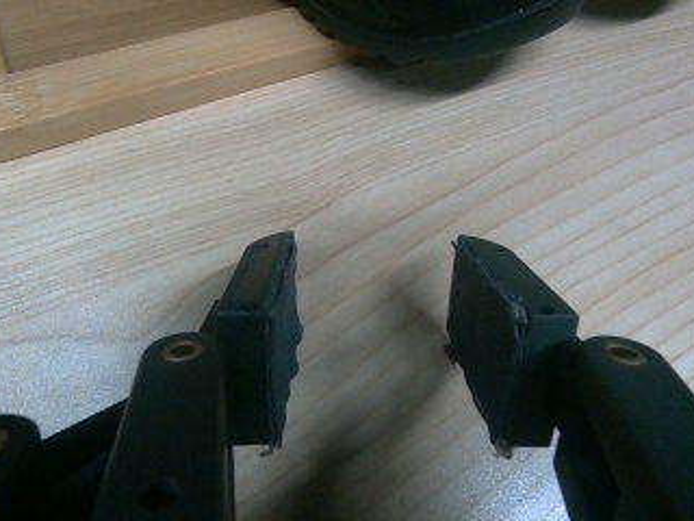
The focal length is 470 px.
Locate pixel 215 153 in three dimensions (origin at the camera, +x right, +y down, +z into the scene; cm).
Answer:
(-3.7, -3.0, 13.2)

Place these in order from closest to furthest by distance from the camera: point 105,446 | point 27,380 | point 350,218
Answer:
point 105,446 < point 27,380 < point 350,218

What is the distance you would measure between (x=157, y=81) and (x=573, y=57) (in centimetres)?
14.1

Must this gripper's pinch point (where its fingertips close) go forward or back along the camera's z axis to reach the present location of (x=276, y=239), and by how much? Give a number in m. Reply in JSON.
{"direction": "back", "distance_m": 0.021}

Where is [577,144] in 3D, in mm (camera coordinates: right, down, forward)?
(72, -36, 149)

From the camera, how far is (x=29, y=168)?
122 millimetres

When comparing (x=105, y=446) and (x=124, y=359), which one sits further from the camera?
(x=124, y=359)

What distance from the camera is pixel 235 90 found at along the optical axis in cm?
14.1

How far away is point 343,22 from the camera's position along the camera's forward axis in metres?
0.135

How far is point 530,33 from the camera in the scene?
0.412 ft

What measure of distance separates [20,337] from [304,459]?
6.8 cm

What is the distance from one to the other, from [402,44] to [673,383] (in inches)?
4.07

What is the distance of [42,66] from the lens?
13.2 centimetres

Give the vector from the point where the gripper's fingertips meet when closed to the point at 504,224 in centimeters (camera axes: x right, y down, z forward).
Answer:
(3.7, -1.7, 1.7)

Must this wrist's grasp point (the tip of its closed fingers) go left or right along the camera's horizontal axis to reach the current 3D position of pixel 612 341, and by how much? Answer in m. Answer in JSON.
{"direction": "right", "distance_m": 0.033}

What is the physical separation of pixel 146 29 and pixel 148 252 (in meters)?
0.079

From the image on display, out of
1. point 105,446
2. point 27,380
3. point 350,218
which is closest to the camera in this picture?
point 105,446

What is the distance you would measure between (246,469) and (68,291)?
5.8 cm

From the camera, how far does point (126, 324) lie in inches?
4.15

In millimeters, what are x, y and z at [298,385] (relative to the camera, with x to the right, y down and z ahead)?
(-11, 27, 103)

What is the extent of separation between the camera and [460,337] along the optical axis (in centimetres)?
9.3

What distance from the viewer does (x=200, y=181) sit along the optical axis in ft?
0.415

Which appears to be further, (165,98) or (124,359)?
(165,98)

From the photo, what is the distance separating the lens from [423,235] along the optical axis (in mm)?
126

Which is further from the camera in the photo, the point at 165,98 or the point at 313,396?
the point at 165,98

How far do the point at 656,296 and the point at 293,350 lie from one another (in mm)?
96

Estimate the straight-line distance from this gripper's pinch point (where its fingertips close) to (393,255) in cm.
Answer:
1.4
